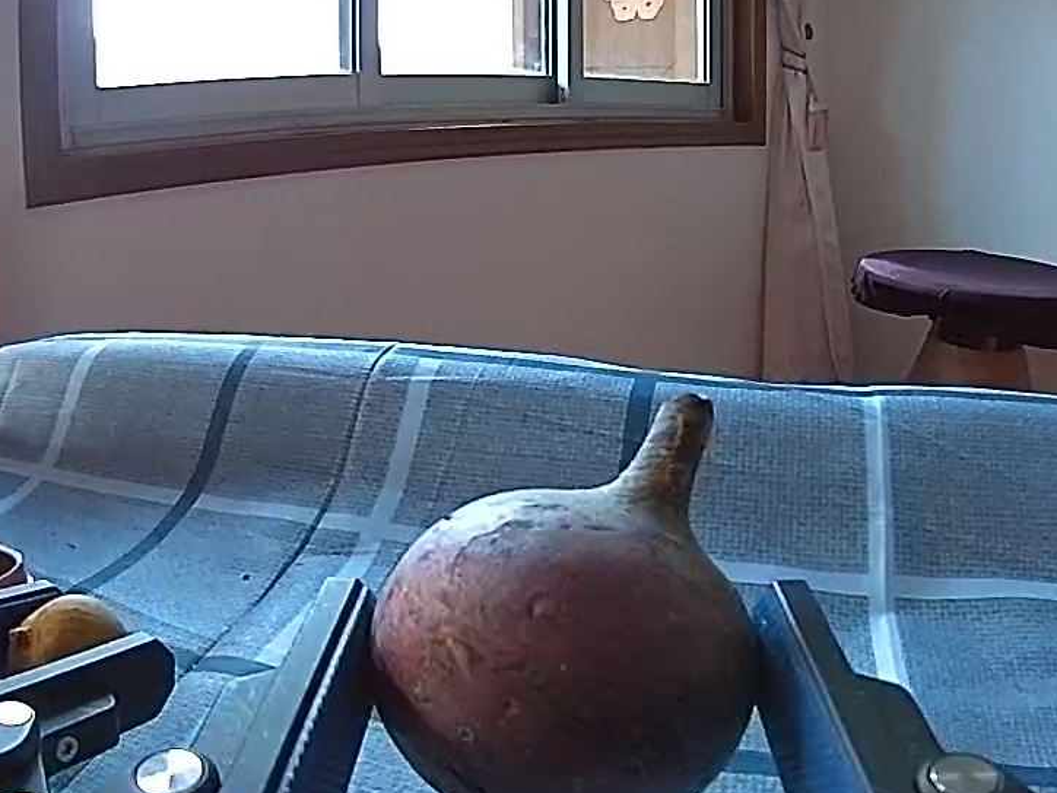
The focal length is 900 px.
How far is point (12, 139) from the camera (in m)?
1.01
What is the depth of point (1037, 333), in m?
1.75
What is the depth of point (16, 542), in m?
0.36
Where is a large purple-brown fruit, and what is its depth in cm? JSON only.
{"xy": [568, 663], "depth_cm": 9.3}
